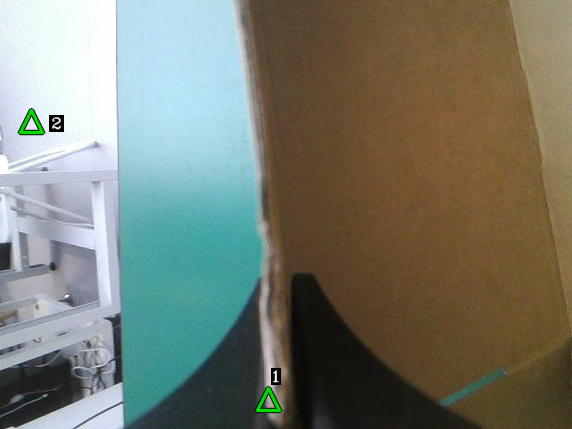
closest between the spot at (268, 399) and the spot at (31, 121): The spot at (268, 399)
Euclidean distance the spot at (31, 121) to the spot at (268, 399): 2.42 m
